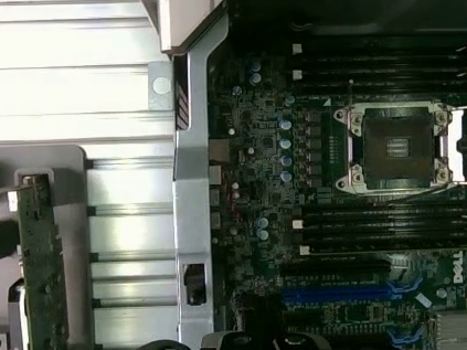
the motherboard at (259, 163) z distance from camera	35.2 cm
distance camera to the point at (69, 87)	36.9 cm
the point at (79, 32) depth (from camera)	36.8 cm
line length the motherboard at (259, 163) to the point at (22, 152)	19.9 cm
the point at (195, 330) distance to camera	20.3 cm
depth to the point at (22, 152)	36.5 cm
distance camera to the point at (307, 318)	35.4 cm
front-most of the point at (122, 330), the point at (181, 54)	the point at (181, 54)
